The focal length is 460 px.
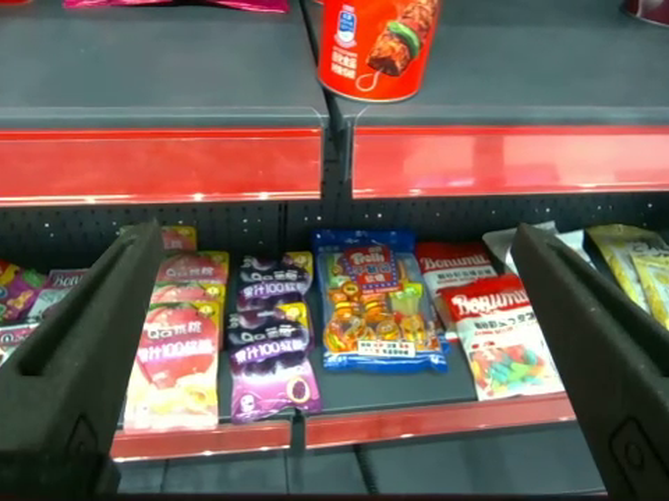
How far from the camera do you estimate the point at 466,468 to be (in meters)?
0.940

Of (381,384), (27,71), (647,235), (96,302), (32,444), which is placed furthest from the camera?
(647,235)

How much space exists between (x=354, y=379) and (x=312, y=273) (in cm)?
17.5

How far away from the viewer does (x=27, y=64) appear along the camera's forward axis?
0.268 metres

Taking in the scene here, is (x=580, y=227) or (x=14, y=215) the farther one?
(x=580, y=227)

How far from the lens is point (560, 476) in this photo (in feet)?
3.151

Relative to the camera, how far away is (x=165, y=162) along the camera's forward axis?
0.784ft

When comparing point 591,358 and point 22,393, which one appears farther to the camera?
point 591,358

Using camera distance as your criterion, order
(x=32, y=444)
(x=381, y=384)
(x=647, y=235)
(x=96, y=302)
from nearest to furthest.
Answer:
(x=32, y=444)
(x=96, y=302)
(x=381, y=384)
(x=647, y=235)

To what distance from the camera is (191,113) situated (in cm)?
23.7

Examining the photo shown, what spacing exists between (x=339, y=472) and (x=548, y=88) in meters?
0.823

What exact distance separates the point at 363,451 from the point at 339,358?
17.34 inches

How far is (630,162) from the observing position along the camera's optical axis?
0.287 meters

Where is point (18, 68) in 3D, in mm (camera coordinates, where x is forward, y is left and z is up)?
(263, 192, 111)

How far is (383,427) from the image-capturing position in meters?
0.580

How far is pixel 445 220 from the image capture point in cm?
76.2

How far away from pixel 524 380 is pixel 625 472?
1.890ft

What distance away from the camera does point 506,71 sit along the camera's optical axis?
302mm

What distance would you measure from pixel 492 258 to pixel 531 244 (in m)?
0.661

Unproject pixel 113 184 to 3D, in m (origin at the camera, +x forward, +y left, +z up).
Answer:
(0.239, 0.121, 0.036)

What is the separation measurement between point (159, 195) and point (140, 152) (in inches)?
0.98

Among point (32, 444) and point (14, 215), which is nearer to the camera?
point (32, 444)

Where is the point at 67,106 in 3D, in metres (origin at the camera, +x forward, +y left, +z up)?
(0.235, 0.144, 0.078)
